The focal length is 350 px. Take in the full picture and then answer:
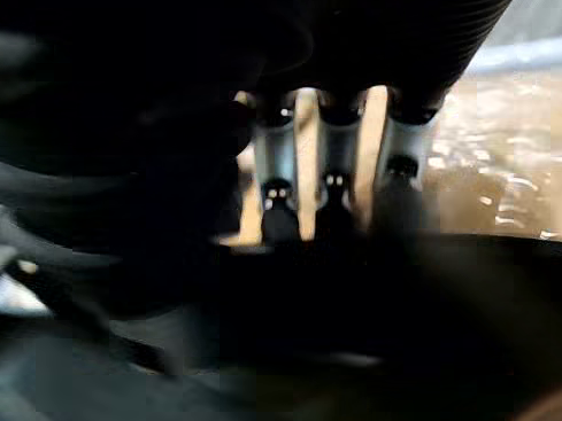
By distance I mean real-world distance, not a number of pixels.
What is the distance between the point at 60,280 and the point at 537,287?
0.355 feet

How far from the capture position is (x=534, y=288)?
8.3cm

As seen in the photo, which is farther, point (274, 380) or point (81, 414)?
point (81, 414)

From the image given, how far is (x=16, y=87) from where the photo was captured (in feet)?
0.13

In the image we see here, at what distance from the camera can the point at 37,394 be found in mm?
140

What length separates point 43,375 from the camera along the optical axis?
0.14 m

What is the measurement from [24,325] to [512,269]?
7.66 inches

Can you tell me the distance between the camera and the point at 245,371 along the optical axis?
92mm

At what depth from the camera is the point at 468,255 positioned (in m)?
0.09

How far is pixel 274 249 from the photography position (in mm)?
91

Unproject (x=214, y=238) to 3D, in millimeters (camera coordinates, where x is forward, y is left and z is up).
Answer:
(76, 15, -6)

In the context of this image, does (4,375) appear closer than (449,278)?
No

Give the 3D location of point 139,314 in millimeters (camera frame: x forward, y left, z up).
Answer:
(83, 34, -25)

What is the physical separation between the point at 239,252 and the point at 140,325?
30 millimetres

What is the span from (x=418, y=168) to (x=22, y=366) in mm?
184

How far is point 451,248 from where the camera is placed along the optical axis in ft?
0.28

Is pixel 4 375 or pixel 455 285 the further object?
pixel 4 375

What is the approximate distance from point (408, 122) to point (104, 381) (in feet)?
0.45

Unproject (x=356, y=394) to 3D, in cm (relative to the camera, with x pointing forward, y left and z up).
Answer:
(8.6, -1.9, -4.7)

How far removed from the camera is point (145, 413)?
0.11 meters
